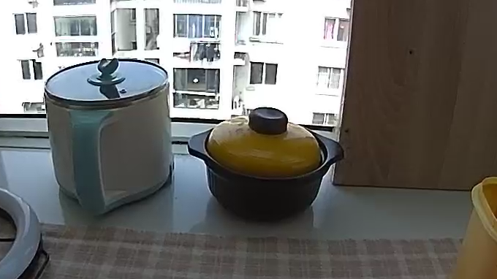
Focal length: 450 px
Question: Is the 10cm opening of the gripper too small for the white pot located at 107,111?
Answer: Yes.

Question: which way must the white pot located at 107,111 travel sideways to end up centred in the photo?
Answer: right

